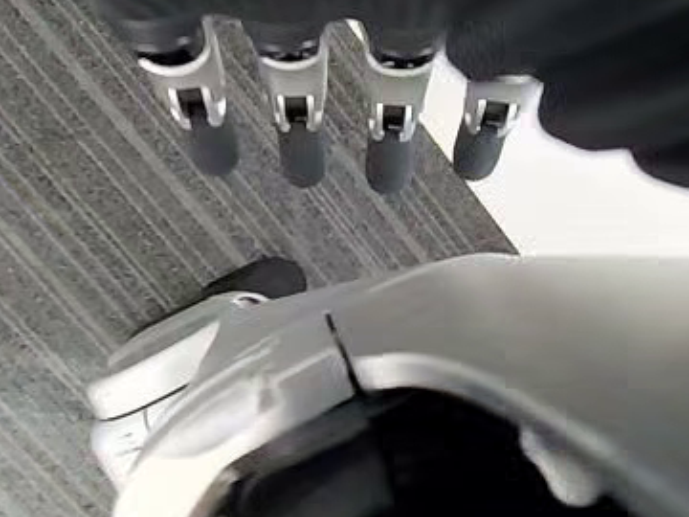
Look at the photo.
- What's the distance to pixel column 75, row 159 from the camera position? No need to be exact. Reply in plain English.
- Along the camera's viewing axis, pixel column 75, row 159 is 59cm out.
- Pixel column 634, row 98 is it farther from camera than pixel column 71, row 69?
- nope
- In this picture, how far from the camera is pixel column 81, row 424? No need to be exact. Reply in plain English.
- From the lens, pixel column 81, row 424 is about 59cm away.
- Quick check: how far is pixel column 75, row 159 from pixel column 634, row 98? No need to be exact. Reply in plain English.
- The direct distance between pixel column 75, row 159 and pixel column 634, row 98 works out to 60cm.
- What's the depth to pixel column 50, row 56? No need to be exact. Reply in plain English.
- The estimated depth of pixel column 50, row 56 from the camera is 59cm.
